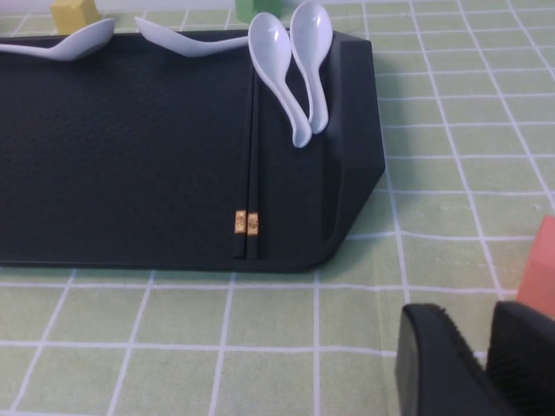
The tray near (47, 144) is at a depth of thirty-nine centimetres.
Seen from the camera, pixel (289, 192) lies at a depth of thirty-four centimetres.
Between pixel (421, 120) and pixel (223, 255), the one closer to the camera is pixel (223, 255).
